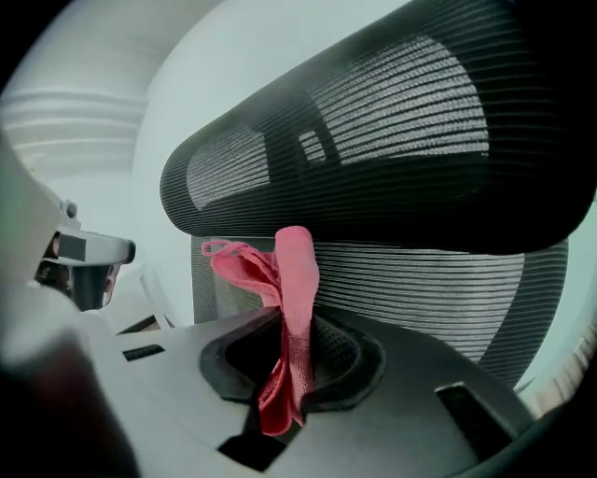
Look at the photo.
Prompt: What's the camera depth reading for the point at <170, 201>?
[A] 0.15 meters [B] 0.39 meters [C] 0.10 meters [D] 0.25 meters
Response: A

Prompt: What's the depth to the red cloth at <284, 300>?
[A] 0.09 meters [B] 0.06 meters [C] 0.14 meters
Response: A

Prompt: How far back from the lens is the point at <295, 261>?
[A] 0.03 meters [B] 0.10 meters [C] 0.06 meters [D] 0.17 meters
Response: B

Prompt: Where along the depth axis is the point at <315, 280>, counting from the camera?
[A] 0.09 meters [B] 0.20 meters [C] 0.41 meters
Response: A

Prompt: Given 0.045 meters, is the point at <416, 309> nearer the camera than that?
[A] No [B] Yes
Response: A

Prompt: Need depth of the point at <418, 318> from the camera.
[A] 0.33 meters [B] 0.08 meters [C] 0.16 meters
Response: B

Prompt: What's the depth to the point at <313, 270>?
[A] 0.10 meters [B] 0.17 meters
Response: A

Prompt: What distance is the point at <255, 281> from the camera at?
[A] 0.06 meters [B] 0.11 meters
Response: B

